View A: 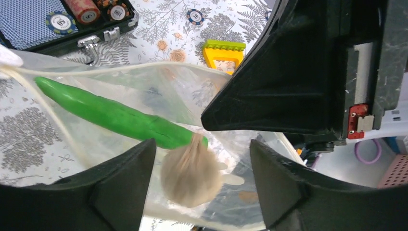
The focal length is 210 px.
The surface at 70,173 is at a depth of 31.4 centimeters.
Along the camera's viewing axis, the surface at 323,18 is 9.2 centimeters out.
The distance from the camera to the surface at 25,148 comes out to 30.0 centimeters.
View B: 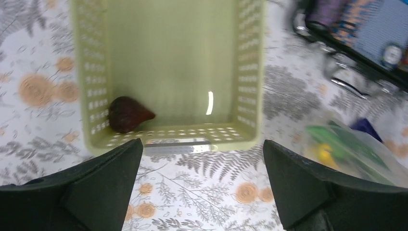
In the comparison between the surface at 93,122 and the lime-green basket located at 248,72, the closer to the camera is the surface at 93,122.
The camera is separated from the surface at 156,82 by 31.0 centimeters.
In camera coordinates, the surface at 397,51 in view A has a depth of 8.3 centimeters.
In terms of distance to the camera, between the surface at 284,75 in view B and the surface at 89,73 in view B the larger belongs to the surface at 284,75 in view B.
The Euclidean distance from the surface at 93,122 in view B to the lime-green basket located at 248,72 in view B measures 20.7 centimeters.
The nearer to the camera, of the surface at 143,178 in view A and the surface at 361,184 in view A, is the surface at 143,178 in view A.
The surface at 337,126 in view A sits 10.8 centimeters from the camera.
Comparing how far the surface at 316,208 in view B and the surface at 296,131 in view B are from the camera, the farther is the surface at 296,131 in view B.
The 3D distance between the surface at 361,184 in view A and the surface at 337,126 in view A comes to 58.5 centimeters.
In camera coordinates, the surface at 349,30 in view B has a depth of 30.0 centimeters.
